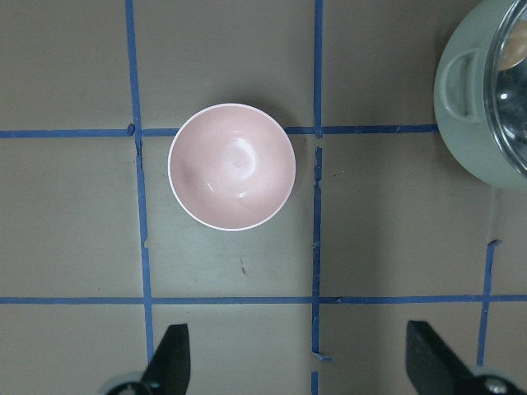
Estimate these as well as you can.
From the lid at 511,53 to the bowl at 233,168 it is 35.0 centimetres.
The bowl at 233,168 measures 14.9 centimetres across.
